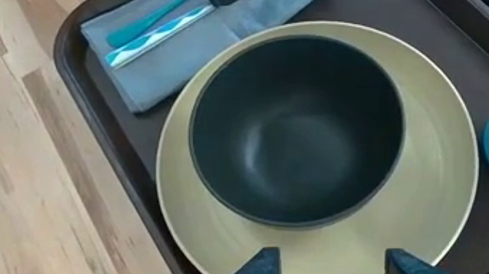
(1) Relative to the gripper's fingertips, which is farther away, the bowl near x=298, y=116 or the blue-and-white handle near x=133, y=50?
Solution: the blue-and-white handle
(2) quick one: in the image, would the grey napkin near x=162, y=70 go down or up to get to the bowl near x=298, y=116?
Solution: down
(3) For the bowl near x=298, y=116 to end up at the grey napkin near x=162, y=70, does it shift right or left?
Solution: left
